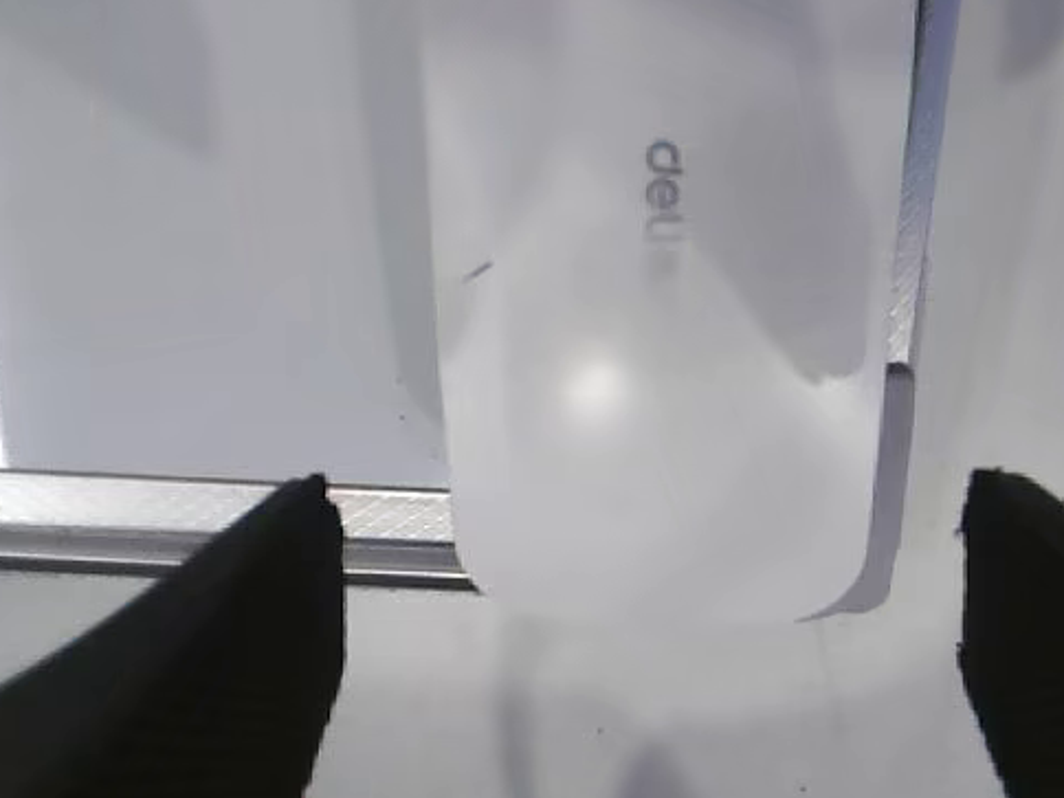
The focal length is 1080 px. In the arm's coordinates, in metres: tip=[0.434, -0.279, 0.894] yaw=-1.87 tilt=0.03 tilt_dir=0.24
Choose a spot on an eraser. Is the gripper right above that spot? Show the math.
Eraser: at (654, 335)
Going straight down, the gripper lands at: (646, 362)
Error right in the image: about 0.002 m
Error up in the image: about 0.005 m
Image right, in the arm's axes = (cos(yaw), sin(yaw)) = (cos(-1.87), sin(-1.87)) = (-0.295, -0.956)
Image up, in the arm's axes = (-sin(yaw), cos(yaw)) = (0.956, -0.295)
Move = error right * image right + error up * image up = 0.002 * (-0.295, -0.956) + 0.005 * (0.956, -0.295) = (0.004, -0.003) m
Target = tip + move = (0.434, -0.279) + (0.004, -0.003) = (0.438, -0.282) m
Length of the move = sqrt(0.004^2 + (-0.003)^2) = 0.005 m
Lined up (within 0.02 m)? 0.005 < 0.02, so yes
